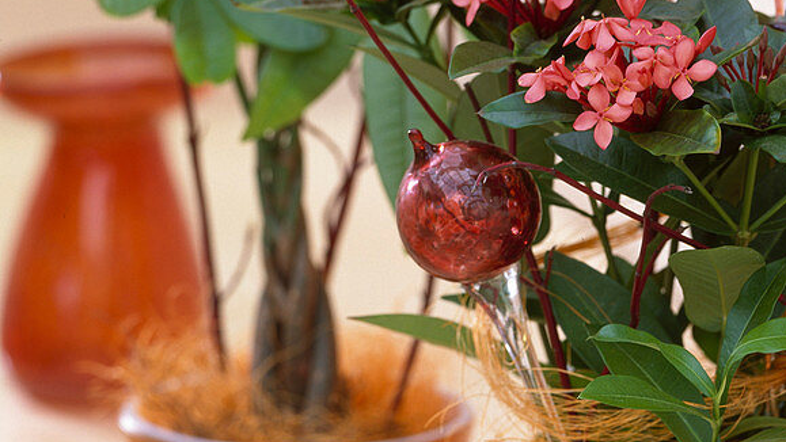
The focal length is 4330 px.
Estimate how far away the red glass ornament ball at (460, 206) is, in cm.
129.8
